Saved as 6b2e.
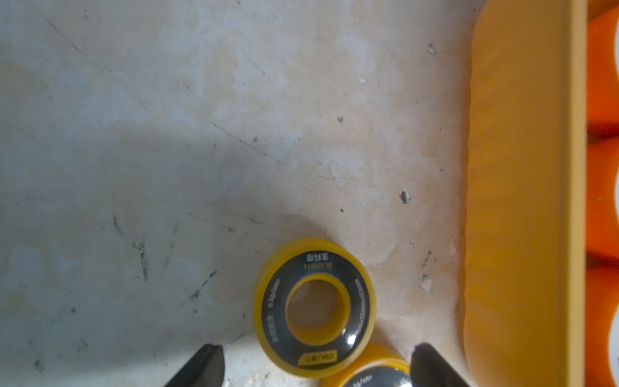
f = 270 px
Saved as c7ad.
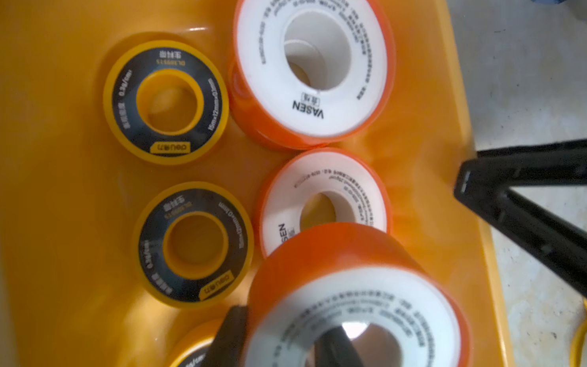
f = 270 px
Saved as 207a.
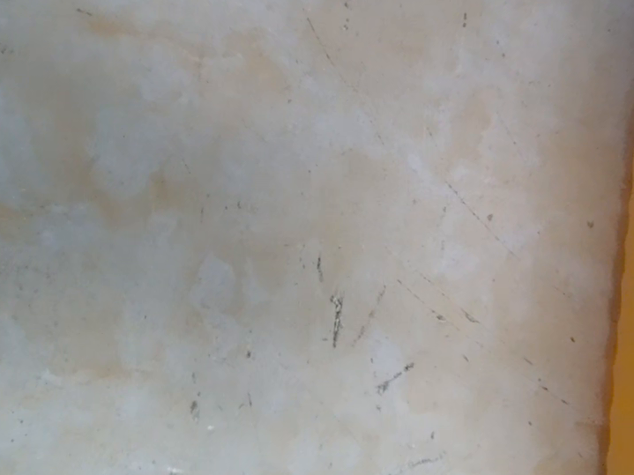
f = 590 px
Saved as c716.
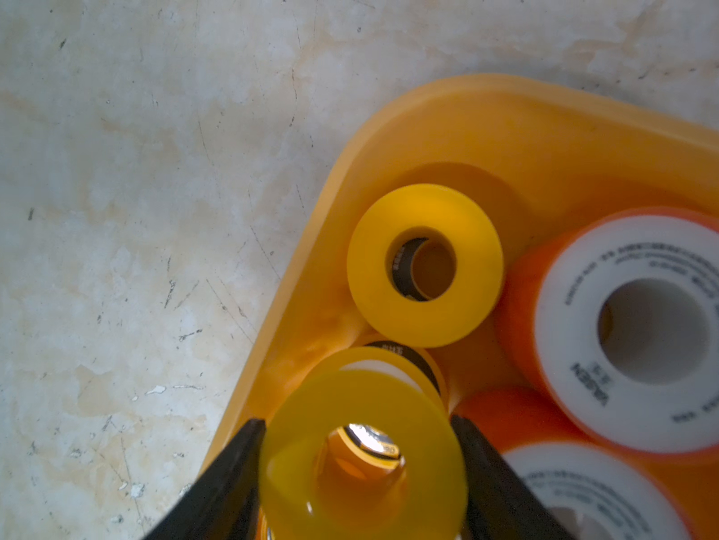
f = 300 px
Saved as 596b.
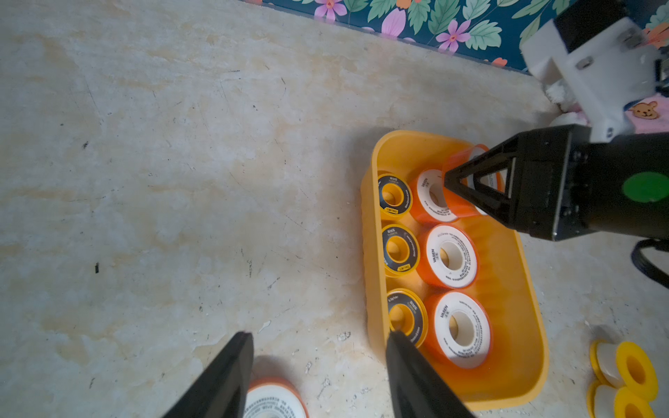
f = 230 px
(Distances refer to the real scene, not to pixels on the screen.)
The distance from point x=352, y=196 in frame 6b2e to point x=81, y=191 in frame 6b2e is 12.2 centimeters.
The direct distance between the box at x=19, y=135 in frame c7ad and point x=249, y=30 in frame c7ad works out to 8.2 centimeters.
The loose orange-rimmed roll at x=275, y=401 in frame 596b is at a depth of 19.4 centimeters.
